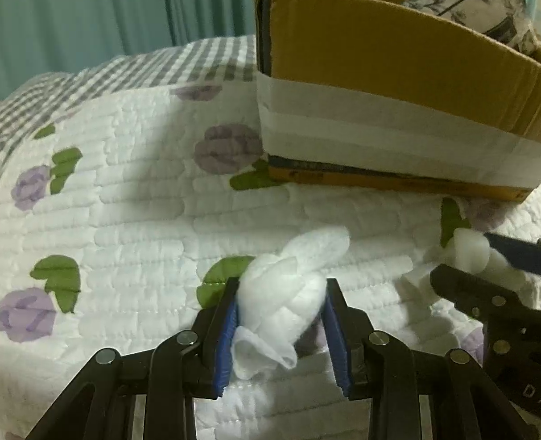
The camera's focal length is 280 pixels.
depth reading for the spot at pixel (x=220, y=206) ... 14.8 centimetres.
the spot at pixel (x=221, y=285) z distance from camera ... 12.4 centimetres.
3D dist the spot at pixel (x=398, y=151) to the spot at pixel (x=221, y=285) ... 10.8 centimetres.
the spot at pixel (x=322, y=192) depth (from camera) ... 15.7 centimetres.
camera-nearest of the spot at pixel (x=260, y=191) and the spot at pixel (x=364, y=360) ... The spot at pixel (x=364, y=360).
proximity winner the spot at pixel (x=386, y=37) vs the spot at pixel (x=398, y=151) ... The spot at pixel (x=386, y=37).
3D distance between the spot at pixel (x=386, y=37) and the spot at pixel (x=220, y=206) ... 11.6 centimetres.
